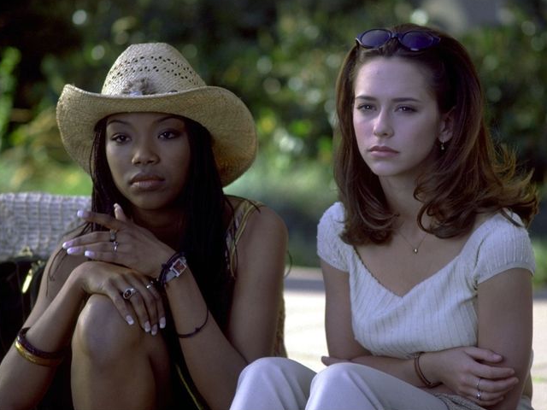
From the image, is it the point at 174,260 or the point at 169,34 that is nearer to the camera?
the point at 174,260

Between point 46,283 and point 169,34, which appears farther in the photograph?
point 169,34

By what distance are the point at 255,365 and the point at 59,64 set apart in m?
19.5

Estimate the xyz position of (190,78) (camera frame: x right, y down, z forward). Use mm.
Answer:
(-258, -393, 6525)

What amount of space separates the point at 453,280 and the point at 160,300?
85 cm

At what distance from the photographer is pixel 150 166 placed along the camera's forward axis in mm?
6163

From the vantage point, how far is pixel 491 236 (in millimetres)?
5539

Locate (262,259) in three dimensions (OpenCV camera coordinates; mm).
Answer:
(-32, 163, 6321)

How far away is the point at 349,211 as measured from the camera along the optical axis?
20.4 ft

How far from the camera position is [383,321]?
5.89 m

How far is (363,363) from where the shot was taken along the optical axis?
607cm

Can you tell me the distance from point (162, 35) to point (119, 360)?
18067 mm

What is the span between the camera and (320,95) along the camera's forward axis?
20.1m

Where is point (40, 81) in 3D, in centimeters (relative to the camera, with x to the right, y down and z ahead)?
(-309, -164, 2798)

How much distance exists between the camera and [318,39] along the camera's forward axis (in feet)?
69.0

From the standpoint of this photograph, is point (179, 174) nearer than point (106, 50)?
Yes

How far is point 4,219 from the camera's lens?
787cm

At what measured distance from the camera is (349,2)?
21.8m

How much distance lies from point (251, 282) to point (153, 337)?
485 millimetres

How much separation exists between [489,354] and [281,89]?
16602mm

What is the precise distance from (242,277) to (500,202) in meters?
0.95
